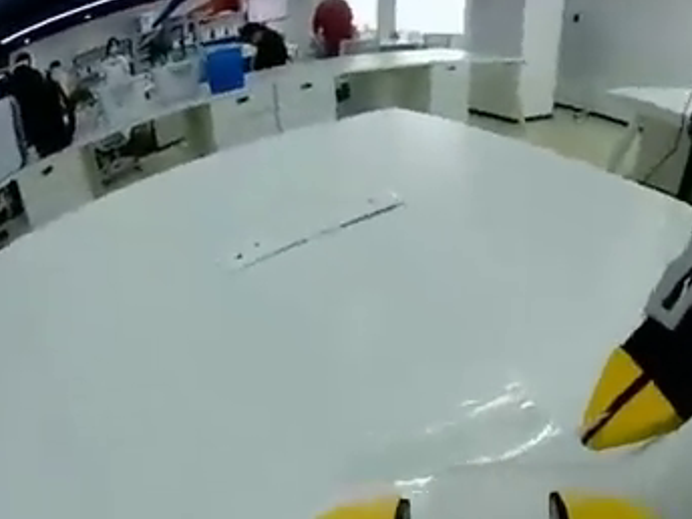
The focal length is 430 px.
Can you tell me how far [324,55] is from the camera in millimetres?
4161

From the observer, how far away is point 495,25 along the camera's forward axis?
3.93 metres

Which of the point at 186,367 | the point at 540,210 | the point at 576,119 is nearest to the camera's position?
the point at 186,367

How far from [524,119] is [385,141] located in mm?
3713

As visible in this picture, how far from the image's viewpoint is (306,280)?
51.4 centimetres

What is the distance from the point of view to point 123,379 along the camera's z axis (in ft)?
1.33

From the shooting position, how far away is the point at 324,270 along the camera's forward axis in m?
0.53

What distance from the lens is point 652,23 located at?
3.26 metres

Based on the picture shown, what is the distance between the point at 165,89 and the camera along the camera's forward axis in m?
2.18

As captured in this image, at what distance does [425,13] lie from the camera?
520.4 centimetres

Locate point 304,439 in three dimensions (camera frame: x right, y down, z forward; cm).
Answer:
(-3.9, 14.2, 32.3)

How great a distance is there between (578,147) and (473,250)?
349.2 centimetres

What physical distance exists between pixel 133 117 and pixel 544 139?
332.9 cm

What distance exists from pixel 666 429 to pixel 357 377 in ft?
0.89

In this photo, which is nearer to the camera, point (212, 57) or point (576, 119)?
point (212, 57)

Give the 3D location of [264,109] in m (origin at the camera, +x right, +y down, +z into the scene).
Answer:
(-0.506, -0.847, 2.332)

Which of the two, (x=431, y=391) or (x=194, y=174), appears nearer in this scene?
(x=431, y=391)

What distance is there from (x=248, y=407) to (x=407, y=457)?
0.486ft

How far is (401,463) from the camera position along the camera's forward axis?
292mm

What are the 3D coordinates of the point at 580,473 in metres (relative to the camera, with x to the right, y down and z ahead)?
(0.165, 0.160, 0.251)

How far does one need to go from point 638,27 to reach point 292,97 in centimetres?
396.0

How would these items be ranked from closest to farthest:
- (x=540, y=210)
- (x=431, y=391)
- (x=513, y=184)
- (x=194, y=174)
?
(x=431, y=391), (x=540, y=210), (x=513, y=184), (x=194, y=174)

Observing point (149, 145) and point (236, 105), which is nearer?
point (236, 105)
